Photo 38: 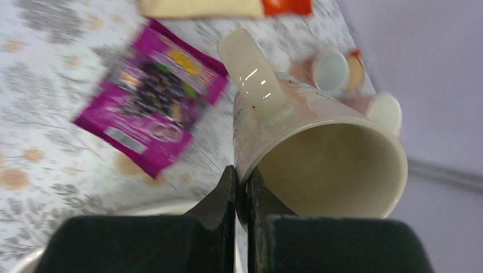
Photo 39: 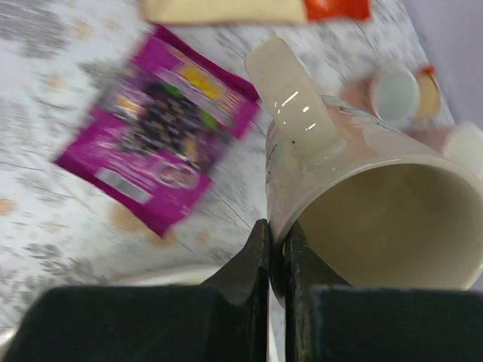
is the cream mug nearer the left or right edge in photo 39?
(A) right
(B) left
A
